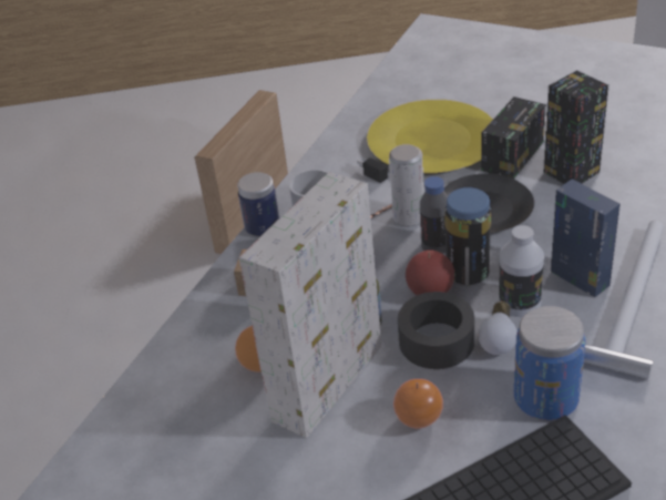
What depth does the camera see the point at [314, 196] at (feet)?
4.1 ft
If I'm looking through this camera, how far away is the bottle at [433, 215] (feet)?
5.0 ft
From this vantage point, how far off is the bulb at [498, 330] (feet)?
4.5 ft
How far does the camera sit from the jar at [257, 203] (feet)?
5.3 ft
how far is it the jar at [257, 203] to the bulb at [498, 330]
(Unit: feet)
1.5 ft
